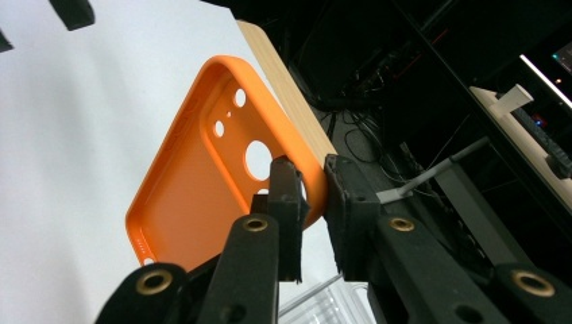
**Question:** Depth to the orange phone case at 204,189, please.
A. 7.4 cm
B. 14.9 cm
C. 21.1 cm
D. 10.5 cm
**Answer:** B

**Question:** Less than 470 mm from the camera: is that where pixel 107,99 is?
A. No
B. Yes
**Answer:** B

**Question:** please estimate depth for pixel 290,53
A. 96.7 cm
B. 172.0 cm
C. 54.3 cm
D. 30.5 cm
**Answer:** B

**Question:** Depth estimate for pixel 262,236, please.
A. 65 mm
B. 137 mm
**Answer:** A

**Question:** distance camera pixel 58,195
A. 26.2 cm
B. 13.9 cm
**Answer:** A

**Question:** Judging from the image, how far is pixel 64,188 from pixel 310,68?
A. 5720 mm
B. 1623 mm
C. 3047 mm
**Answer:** B

